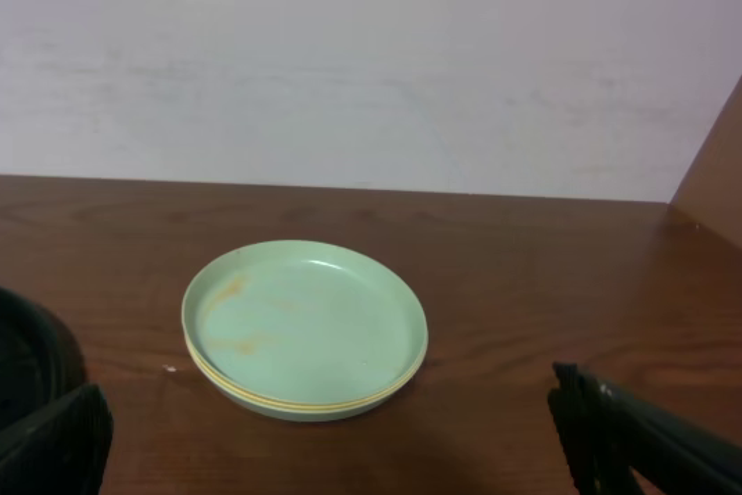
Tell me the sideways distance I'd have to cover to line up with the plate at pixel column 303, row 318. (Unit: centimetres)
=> left: 1.4
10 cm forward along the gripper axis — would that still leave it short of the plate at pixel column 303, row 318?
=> yes
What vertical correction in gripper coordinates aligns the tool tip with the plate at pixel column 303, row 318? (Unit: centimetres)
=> down: 12.9
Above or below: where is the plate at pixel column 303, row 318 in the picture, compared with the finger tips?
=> above
